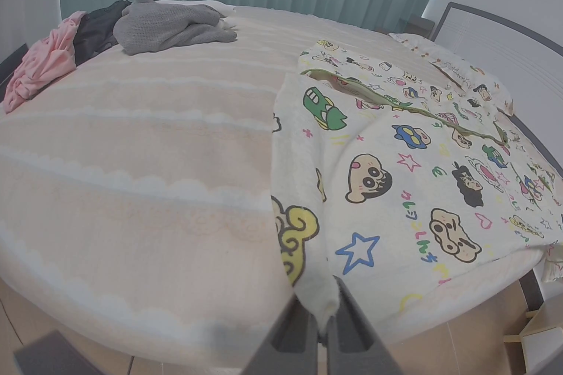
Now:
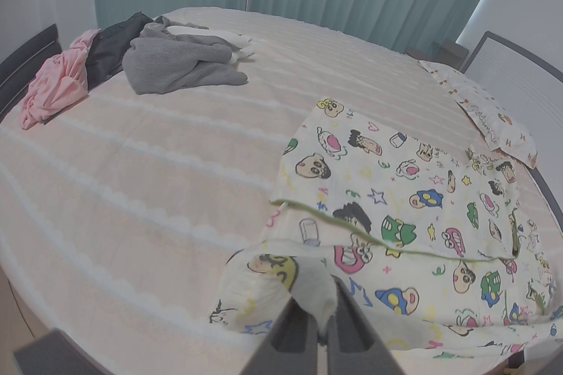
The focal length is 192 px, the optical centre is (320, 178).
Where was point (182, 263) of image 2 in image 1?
[194, 145]
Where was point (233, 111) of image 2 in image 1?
[229, 54]
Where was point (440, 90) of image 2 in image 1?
[412, 54]
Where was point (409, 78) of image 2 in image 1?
[382, 44]
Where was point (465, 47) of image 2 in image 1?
[431, 19]
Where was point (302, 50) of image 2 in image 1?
[280, 23]
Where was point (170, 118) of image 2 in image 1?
[167, 62]
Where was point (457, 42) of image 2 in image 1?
[423, 16]
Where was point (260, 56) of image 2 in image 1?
[242, 27]
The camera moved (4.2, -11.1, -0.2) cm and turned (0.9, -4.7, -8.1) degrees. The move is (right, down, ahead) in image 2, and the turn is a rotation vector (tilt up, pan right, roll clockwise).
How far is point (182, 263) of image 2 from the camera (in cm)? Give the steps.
In image 1: (194, 145)
Lens distortion: too large to triangulate
Depth ≈ 13.9 cm
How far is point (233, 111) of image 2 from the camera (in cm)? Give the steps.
In image 1: (229, 54)
Lens distortion: too large to triangulate
Depth ≈ 27.9 cm
